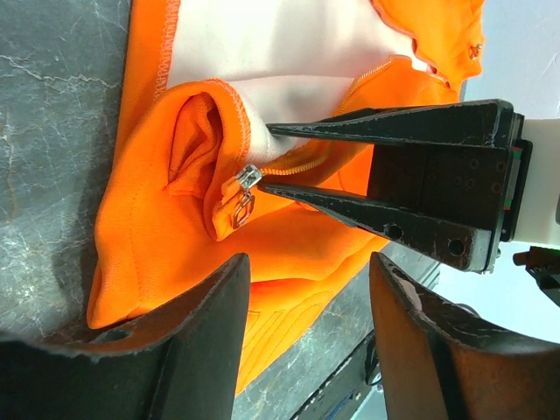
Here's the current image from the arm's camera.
<question>Camera distance of the slider near (248, 179)? (in cm) No need to be exact.</question>
<answer>19</answer>
<question>Distance of the surface at (472, 262) from the lens? (in cm) No need to be exact.</question>
<answer>17</answer>
<question>Who's farther from the camera here, the surface at (150, 336) or the surface at (66, 173)?</question>
<answer>surface at (66, 173)</answer>
<question>The slider near (248, 179) from the surface at (472, 262), distance? (in cm) No need to be exact.</question>
<answer>11</answer>
<question>Find the distance between the surface at (183, 72) and the camera. (in cm) No need to be exact.</question>
<answer>20</answer>
<question>Determine whether the surface at (424, 233) is positioned at a distance of less than 12cm from the camera. (Y/N)</question>
<answer>N.</answer>
<question>Please identify which of the surface at (164, 46) and the surface at (12, 261) is nearest the camera.</question>
<answer>surface at (12, 261)</answer>
